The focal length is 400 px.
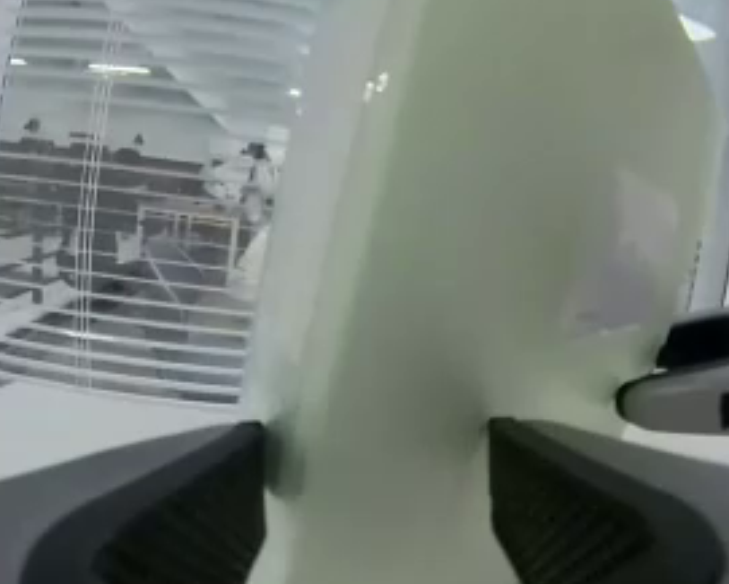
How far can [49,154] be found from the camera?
13.55 inches

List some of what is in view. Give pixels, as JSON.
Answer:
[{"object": "panel", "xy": [507, 141]}]

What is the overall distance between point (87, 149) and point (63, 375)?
0.822 feet

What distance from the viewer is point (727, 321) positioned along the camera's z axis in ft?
0.68

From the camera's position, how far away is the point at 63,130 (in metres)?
0.34

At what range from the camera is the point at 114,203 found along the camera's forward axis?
1.220 feet

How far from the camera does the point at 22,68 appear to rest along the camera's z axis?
31.2cm

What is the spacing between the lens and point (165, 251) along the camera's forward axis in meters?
0.39

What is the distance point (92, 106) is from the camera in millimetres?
342

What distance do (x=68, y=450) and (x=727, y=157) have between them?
905mm

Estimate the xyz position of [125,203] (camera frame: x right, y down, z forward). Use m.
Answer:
(-0.246, -0.085, 0.374)

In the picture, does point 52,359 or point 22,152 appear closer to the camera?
point 22,152

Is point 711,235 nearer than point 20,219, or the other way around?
point 20,219

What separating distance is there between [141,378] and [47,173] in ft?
0.79

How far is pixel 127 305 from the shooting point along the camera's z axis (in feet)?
1.31

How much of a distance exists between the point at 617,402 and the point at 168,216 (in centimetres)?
40.6

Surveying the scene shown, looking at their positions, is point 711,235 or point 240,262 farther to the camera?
point 711,235

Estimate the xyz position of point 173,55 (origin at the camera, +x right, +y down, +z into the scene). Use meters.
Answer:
(-0.198, -0.235, 0.345)
